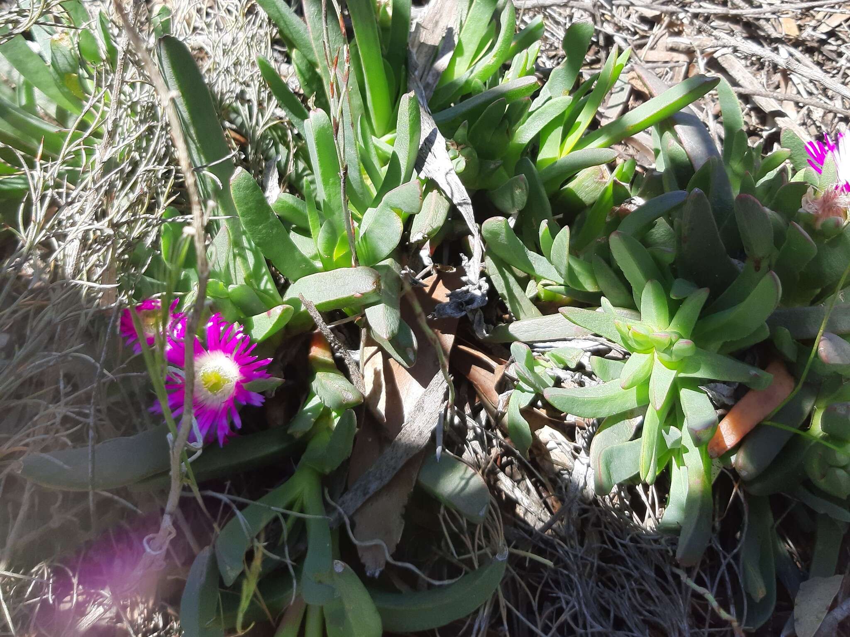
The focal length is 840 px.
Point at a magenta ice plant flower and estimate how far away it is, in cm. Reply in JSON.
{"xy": [216, 378], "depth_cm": 27.8}
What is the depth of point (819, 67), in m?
0.447
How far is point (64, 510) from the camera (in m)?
0.282
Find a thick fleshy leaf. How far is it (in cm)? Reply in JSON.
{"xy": [649, 112], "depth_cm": 34.5}
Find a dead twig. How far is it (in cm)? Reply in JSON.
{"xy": [397, 449], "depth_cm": 29.7}
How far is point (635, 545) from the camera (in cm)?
31.6
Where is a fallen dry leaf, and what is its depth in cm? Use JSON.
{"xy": [389, 420], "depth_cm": 30.7}
